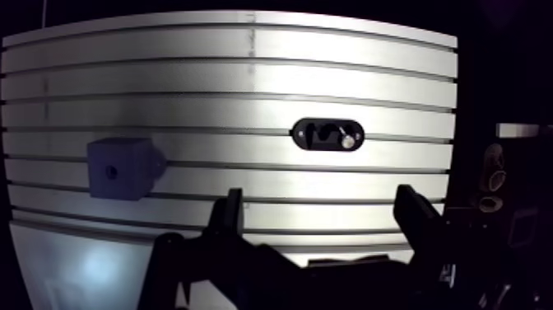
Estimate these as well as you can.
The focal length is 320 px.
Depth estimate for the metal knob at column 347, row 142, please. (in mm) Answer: 402 mm
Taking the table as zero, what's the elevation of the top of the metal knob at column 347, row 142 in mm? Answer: 48 mm
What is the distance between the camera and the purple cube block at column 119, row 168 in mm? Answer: 380 mm
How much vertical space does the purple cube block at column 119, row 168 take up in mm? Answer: 71 mm
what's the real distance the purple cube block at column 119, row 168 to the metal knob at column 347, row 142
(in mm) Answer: 299 mm
